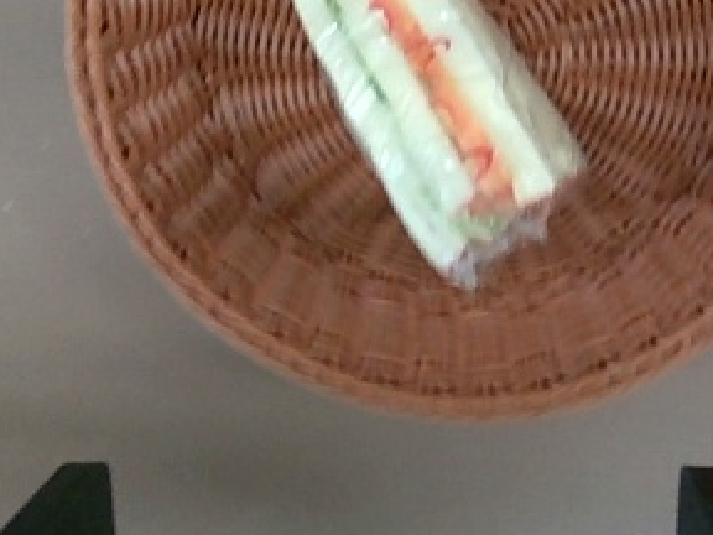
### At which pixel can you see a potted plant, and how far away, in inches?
This image doesn't seem to have a potted plant in it.

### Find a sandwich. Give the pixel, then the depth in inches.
(x=424, y=100), 11.9 inches

